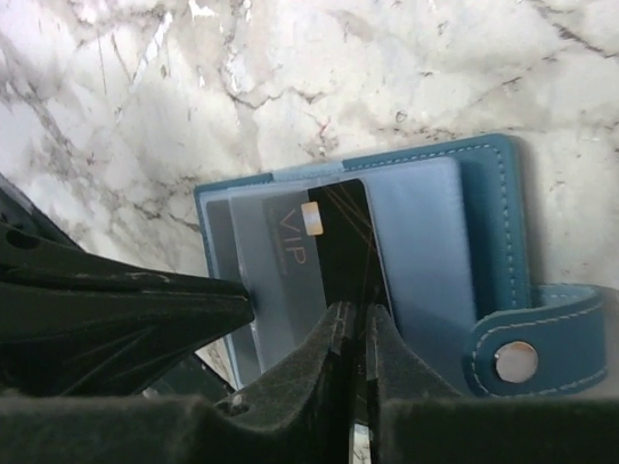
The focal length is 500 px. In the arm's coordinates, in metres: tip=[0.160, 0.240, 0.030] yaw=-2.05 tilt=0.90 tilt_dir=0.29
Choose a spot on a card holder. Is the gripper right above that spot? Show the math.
Card holder: at (531, 348)
Where the gripper would land: (402, 296)
Error right in the image ≈ 0.055 m
Error up in the image ≈ 0.007 m, after correcting for the viewing angle (in raw pixels, the point is below the landing spot)
Image right, in the arm's axes = (cos(yaw), sin(yaw)) = (cos(-2.05), sin(-2.05)) = (-0.461, -0.887)
Image up, in the arm's axes = (-sin(yaw), cos(yaw)) = (0.887, -0.461)
Move = error right × image right + error up × image up = 0.055 × (-0.461, -0.887) + 0.007 × (0.887, -0.461) = (-0.019, -0.052) m
Target = tip + move = (0.160, 0.240) + (-0.019, -0.052) = (0.141, 0.188) m
Length of the move = √((-0.019)² + (-0.052)²) = 0.055 m
Lined up (within 0.02 m)? 0.055 ≥ 0.02, so no
